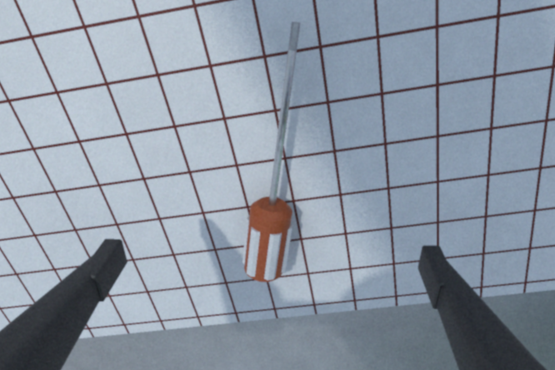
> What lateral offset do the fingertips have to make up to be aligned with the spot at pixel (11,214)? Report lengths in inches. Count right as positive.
-5.5
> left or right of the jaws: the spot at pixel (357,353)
right
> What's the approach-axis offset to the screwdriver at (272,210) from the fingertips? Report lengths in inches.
1.5
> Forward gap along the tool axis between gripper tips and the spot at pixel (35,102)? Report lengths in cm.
5.6
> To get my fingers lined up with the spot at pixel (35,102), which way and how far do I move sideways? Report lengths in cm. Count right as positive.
-10.8
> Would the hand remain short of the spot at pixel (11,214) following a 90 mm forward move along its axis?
no
